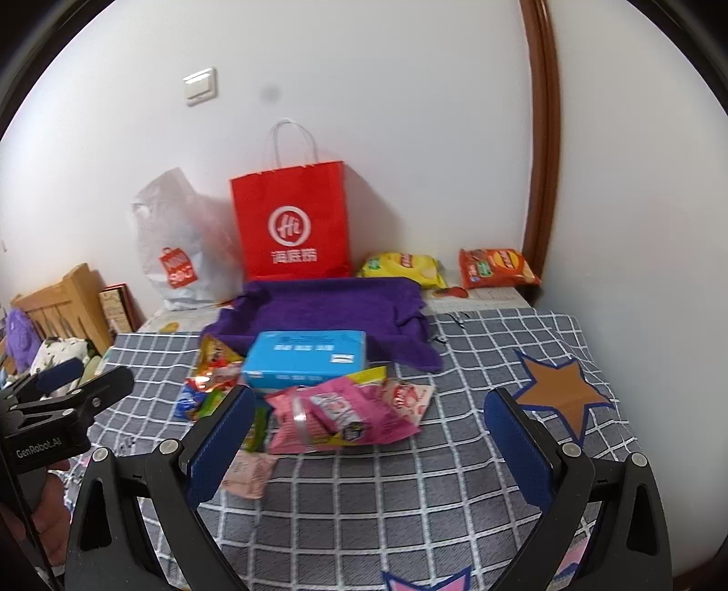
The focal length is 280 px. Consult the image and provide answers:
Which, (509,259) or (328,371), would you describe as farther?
(509,259)

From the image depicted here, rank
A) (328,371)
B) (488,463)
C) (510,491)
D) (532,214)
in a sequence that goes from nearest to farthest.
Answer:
(510,491) → (488,463) → (328,371) → (532,214)

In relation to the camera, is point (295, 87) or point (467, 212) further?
point (467, 212)

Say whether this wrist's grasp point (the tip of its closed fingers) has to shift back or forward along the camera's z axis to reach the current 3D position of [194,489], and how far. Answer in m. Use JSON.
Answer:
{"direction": "back", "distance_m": 0.075}

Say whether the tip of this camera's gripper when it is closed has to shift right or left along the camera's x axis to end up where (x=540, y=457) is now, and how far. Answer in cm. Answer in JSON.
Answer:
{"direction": "right", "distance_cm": 4.8}

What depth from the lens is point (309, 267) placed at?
0.576 meters

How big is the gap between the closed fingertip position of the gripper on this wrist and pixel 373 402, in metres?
0.156

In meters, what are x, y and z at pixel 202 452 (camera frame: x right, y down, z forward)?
(-0.048, 0.041, 0.063)

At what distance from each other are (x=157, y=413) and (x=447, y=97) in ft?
2.636

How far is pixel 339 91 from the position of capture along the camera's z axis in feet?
1.508

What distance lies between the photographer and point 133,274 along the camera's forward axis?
68.0cm

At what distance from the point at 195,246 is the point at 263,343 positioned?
1.006 feet

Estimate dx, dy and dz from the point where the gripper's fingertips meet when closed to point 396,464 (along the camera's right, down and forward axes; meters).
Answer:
(0.027, 0.127, 0.134)

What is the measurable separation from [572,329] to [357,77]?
2.245 ft

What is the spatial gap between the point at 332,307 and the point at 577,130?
2.167 feet

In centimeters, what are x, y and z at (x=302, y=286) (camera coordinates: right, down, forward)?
(-14.1, -4.8, 58.5)

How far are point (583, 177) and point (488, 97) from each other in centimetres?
27.6

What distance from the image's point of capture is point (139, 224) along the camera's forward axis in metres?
0.429

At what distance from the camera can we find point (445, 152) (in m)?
0.543

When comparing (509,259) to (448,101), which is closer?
(448,101)

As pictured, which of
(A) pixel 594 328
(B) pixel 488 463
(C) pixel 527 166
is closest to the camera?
(B) pixel 488 463

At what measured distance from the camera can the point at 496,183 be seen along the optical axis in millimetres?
579

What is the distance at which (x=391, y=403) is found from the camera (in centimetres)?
32.3

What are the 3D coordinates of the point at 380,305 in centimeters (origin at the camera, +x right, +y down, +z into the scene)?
(2.0, -0.6, 53.6)

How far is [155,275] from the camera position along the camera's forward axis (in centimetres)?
52.5

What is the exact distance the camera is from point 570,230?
49.9 cm

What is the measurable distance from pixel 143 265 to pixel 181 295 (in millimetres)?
138
